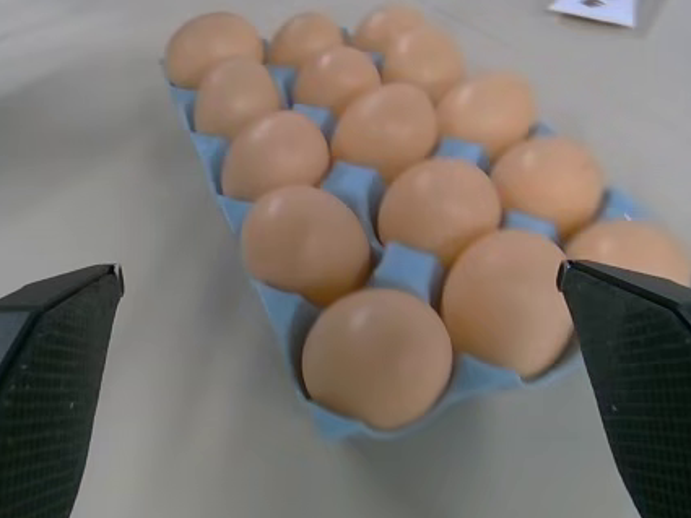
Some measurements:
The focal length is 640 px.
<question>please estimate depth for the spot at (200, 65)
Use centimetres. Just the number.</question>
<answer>31.9</answer>
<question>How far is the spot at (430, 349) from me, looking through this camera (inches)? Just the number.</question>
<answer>7.1</answer>
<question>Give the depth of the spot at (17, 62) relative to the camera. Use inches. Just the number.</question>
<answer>15.4</answer>
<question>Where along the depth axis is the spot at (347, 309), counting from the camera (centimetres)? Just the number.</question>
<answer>18.5</answer>
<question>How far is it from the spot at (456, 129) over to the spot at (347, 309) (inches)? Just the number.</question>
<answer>4.9</answer>
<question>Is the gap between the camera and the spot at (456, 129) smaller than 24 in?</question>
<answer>yes</answer>
